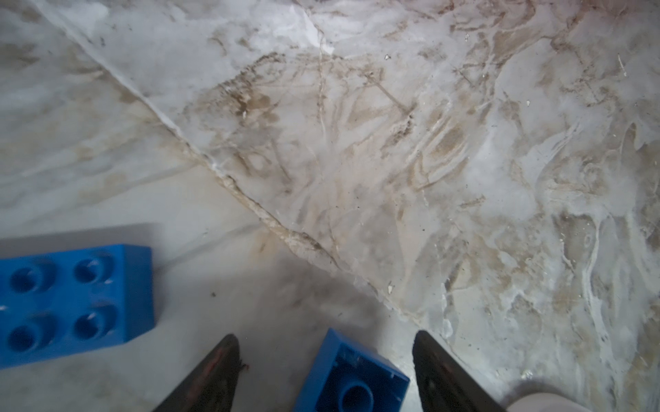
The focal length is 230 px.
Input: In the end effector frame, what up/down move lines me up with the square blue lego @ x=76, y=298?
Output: 32 mm up
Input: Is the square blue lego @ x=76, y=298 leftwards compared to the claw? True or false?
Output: true
